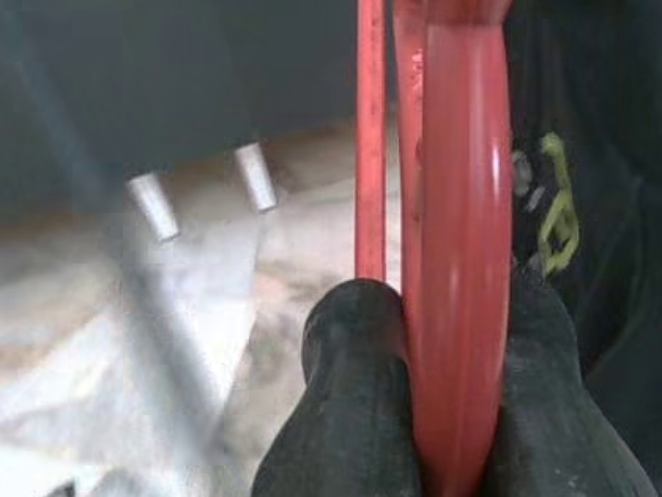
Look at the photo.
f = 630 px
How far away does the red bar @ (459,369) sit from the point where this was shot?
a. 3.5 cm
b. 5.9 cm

b

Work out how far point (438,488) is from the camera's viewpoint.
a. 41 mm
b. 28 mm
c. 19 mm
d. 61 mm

d

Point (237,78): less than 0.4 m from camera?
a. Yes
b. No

b

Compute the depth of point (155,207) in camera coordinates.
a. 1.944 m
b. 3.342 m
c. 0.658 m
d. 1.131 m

d

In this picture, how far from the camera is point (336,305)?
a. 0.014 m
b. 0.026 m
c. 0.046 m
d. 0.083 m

d

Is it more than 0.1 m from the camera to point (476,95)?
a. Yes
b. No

b

